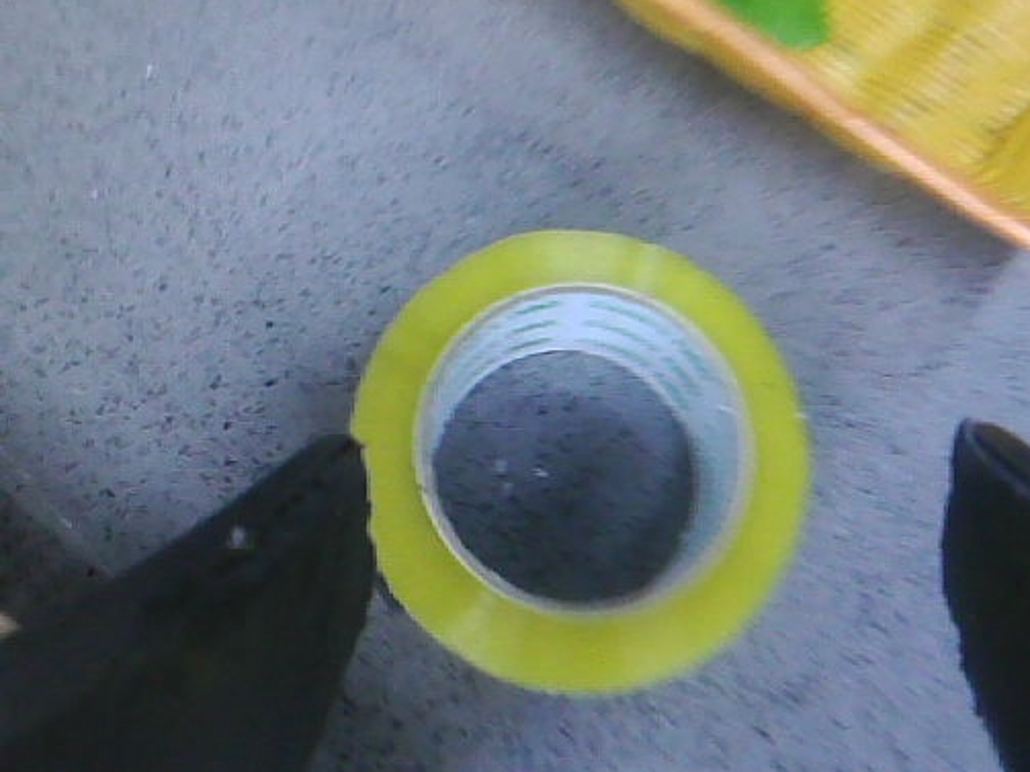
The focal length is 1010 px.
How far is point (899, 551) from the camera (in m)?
0.30
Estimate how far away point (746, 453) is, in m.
0.26
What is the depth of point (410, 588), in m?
0.23
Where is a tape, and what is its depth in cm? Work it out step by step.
Position in the image: (611, 297)
Opposite edges: (543, 233), (625, 688)
Size in the image = √((625 - 543)² + (688 - 233)²) = 462 px
Real size ≈ 11.3 cm
Distance from the camera = focal length · real size / size in the image = 1010 · 11.3 / 462 = 24.7 cm
